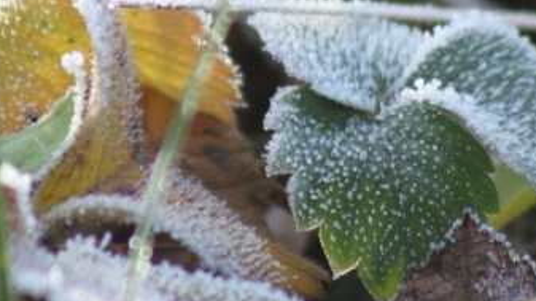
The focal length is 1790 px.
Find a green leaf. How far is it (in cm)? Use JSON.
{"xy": [377, 180], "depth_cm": 22.7}
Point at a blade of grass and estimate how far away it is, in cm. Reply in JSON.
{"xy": [210, 43], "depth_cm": 20.8}
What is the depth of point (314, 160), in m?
0.23
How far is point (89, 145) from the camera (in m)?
0.22
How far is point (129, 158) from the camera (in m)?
0.23
